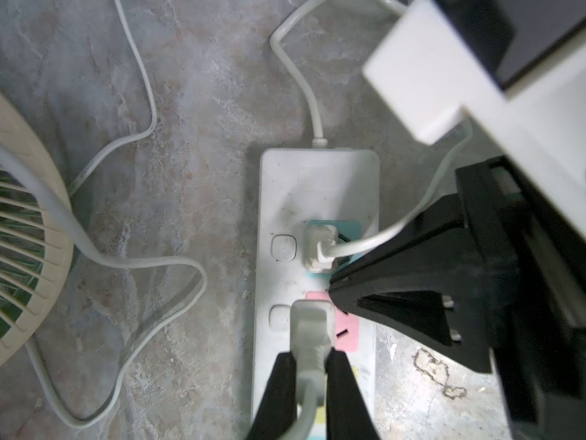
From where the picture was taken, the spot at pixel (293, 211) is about 0.157m away.
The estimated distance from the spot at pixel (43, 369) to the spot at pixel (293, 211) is 0.227m.
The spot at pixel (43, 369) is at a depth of 0.204m.
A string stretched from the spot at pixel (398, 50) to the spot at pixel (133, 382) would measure 0.254m.
